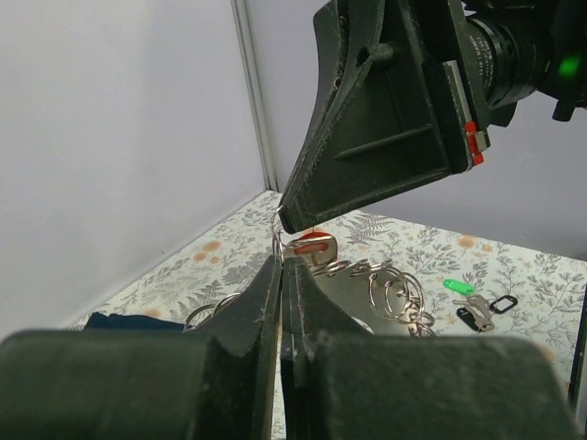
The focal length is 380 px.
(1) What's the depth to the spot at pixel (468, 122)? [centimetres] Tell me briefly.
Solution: The camera is 16.7 centimetres from the spot at pixel (468, 122).
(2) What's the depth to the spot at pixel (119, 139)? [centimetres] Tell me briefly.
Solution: The camera is 70.0 centimetres from the spot at pixel (119, 139).
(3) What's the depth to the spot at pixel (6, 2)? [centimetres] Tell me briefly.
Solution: The camera is 52.6 centimetres from the spot at pixel (6, 2).
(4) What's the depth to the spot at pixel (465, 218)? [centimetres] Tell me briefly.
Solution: The camera is 79.0 centimetres from the spot at pixel (465, 218).
